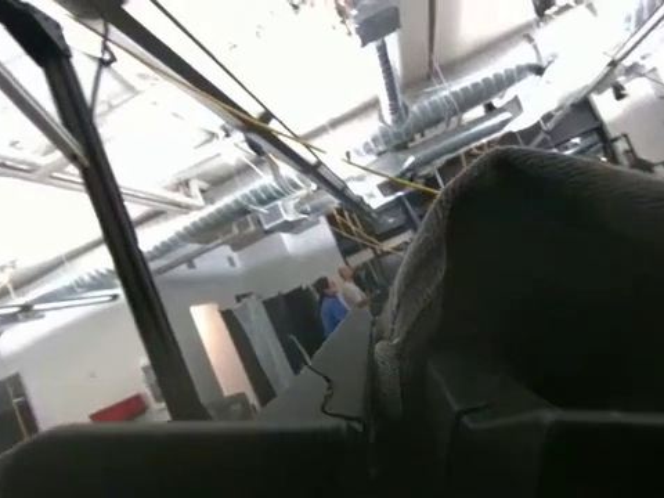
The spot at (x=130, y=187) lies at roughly 3.88 m from the camera.
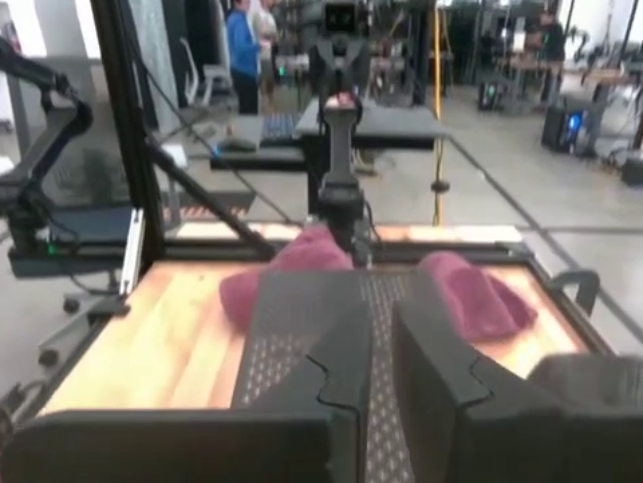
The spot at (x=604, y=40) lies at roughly 4.72 m from the camera.
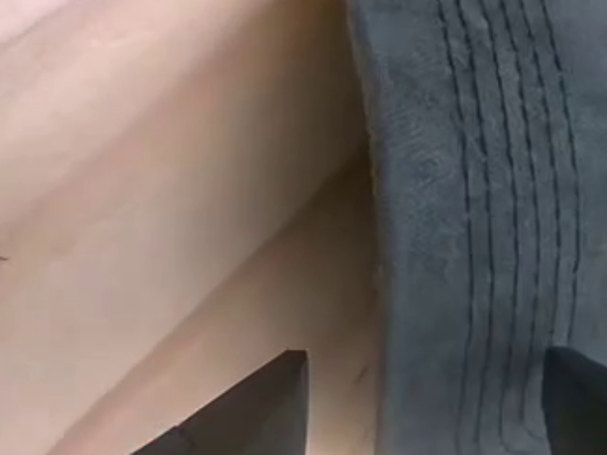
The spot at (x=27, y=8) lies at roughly 0.11 m from the camera.
